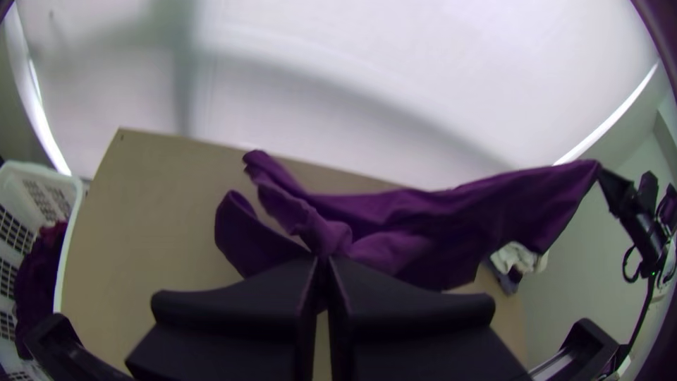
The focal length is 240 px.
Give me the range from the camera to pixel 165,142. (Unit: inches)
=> approximately 15.8 in
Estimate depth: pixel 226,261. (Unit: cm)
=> approximately 35.2 cm
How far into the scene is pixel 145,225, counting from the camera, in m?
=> approximately 0.320 m
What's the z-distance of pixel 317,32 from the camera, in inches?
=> approximately 13.6 in
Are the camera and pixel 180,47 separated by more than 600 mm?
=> nope
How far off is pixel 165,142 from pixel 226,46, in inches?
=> approximately 8.6 in
